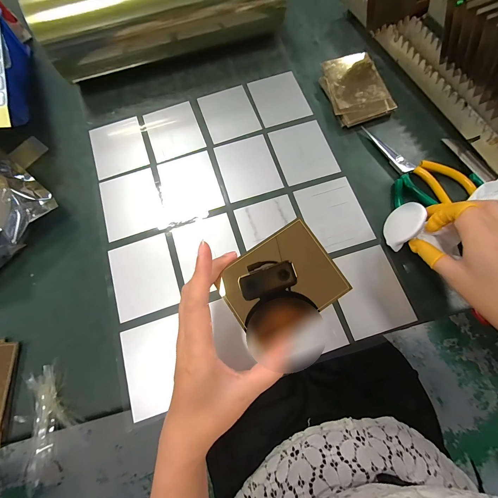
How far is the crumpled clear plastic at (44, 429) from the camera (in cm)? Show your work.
Edge pixels: (52, 364), (51, 484)
Actual size ~ 13.3 cm
Size in the image = sqrt((52 - 51)**2 + (484 - 364)**2) = 120 px
Focal length ~ 260 px
Depth = focal length * actual size / size in the image = 260 * 13.3 / 120 = 28.8 cm
